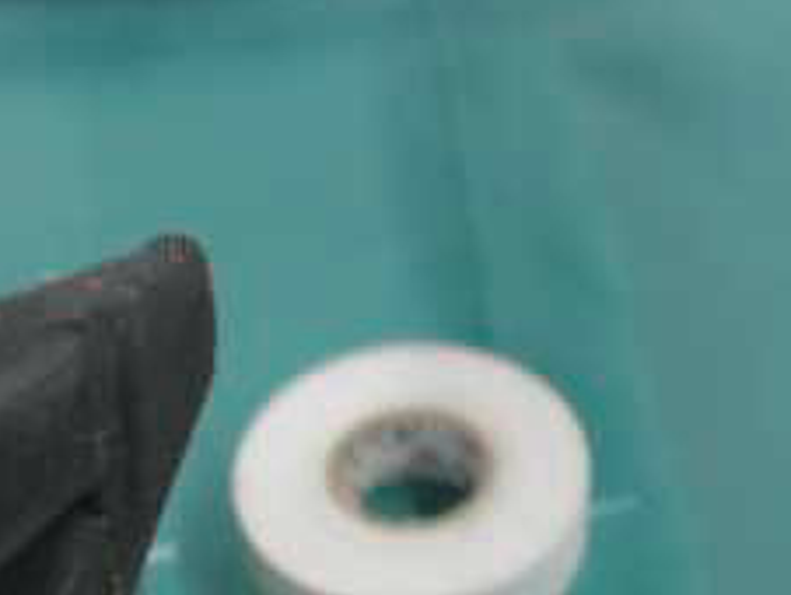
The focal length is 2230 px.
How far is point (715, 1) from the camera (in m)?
0.662
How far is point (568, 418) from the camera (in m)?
0.497
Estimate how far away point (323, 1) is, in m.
0.656
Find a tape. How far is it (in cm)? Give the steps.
Position in the image: (414, 477)
Edge pixels: (232, 504), (586, 504)
Size in the image = 586 - 232 = 354 px
Actual size ~ 7.5 cm
Distance from the camera = focal length * actual size / size in the image = 2230 * 7.5 / 354 = 47.2 cm
